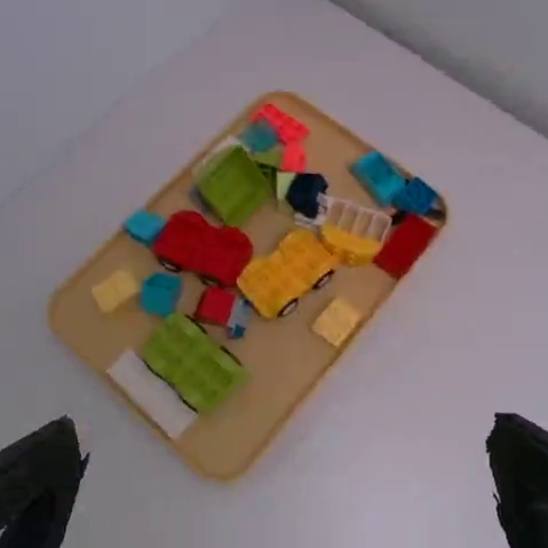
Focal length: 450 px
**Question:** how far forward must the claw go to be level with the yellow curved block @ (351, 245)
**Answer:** 34.8 centimeters

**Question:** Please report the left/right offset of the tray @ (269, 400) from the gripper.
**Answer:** left by 1.5 centimeters

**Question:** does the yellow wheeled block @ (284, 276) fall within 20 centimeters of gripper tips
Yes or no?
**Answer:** no

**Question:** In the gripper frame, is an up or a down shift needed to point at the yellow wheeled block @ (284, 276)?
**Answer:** down

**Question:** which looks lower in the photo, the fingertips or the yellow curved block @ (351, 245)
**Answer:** the fingertips

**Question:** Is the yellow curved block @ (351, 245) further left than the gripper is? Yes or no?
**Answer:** no

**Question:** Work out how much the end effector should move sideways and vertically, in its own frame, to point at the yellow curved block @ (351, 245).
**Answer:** right by 6.7 centimeters; down by 9.5 centimeters

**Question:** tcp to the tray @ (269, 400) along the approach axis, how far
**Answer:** 26.5 centimeters

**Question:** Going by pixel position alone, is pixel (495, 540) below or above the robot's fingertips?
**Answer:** below

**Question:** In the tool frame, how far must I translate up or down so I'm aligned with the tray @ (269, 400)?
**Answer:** down by 22.3 centimeters

